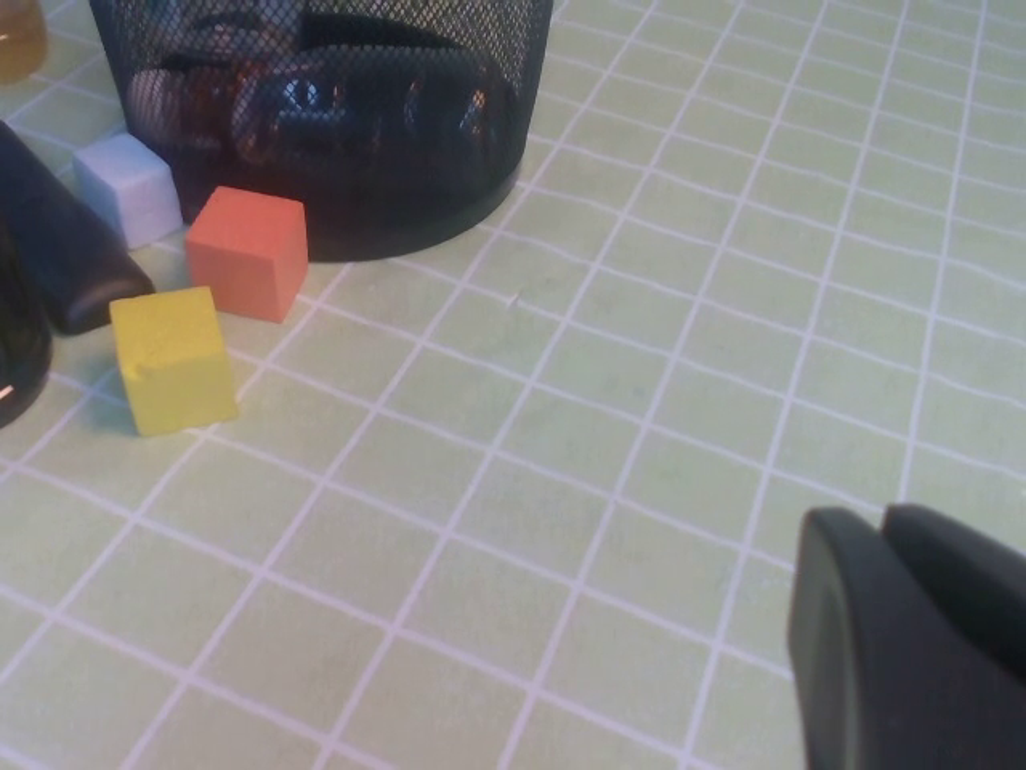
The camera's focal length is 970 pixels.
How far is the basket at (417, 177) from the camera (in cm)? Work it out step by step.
Physical span: about 17.7 cm
Edges: (129, 129), (528, 129)
Span in pixels = 528 - 129 = 399 px
Distance = focal length * physical span / span in pixels = 970 * 17.7 / 399 = 43.0 cm
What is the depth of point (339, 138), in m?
0.41
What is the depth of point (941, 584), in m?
0.10
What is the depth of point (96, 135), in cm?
47.6
